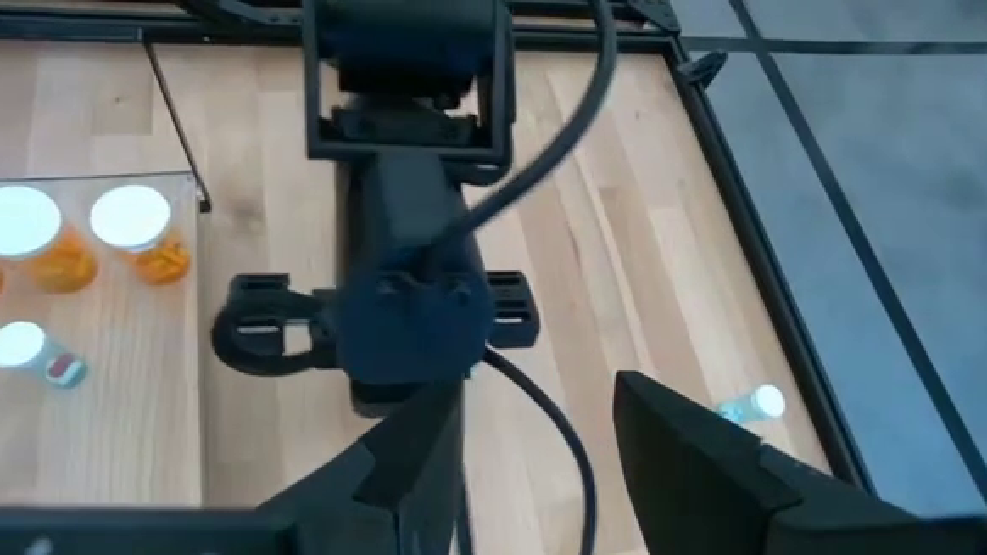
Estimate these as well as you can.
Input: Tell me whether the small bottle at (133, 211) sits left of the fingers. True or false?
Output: true
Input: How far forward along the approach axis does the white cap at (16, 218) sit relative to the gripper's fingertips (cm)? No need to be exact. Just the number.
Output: 23
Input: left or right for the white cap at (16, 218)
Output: left
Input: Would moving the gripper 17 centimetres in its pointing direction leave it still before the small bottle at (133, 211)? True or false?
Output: true
